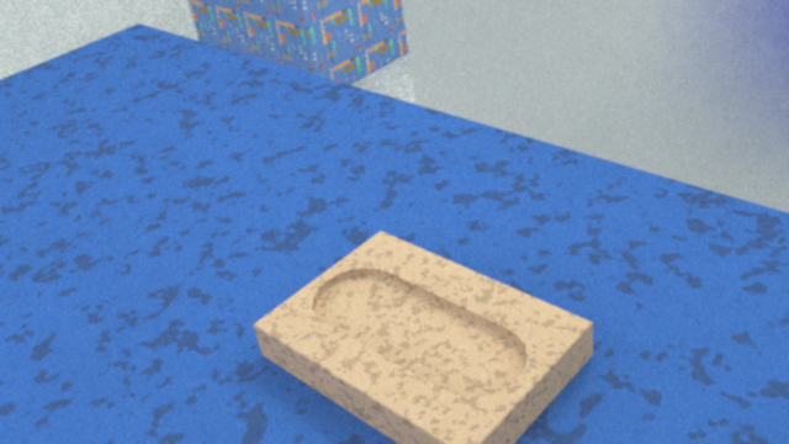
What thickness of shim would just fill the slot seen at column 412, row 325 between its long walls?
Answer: 3.7 cm.
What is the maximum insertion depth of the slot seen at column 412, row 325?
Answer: 0.4 cm.
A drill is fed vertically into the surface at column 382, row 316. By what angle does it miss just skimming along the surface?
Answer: 90 deg.
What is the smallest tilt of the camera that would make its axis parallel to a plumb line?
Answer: 56 deg.
